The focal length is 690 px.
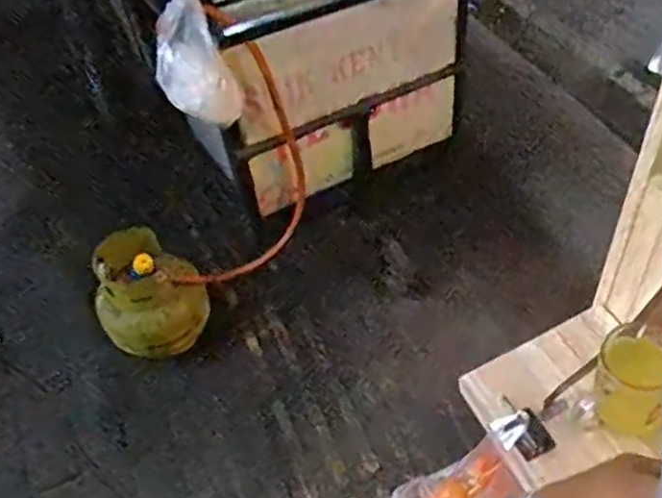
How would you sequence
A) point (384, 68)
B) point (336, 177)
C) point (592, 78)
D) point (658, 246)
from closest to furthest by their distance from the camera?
1. point (658, 246)
2. point (384, 68)
3. point (336, 177)
4. point (592, 78)

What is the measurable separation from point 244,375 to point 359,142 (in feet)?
2.116

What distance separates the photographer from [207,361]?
5.699 feet

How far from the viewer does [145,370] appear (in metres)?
1.718

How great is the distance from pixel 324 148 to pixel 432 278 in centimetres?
46.9

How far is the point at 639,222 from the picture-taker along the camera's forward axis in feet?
2.189

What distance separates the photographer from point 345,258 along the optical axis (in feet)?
5.715

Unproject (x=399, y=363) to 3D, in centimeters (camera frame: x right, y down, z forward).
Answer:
(17.3, 29.0, 171.7)

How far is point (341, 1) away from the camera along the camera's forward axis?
4.135 ft

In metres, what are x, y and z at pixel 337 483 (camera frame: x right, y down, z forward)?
(0.016, 0.521, 1.526)

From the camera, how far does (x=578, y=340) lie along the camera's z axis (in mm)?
752

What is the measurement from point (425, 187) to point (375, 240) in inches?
7.85

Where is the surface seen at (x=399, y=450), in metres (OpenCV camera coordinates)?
(0.160, 0.472, 1.588)

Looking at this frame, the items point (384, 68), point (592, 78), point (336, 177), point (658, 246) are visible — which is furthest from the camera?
point (592, 78)

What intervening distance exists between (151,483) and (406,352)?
67.4cm

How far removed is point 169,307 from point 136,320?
0.084 meters

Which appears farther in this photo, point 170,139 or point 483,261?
point 483,261

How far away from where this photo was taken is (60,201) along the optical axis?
1568 millimetres

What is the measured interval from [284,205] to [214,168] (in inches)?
6.82

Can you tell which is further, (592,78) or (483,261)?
(592,78)

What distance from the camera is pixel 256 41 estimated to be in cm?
120.7

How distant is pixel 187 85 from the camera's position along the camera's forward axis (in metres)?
1.193

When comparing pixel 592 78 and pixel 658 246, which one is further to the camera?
pixel 592 78
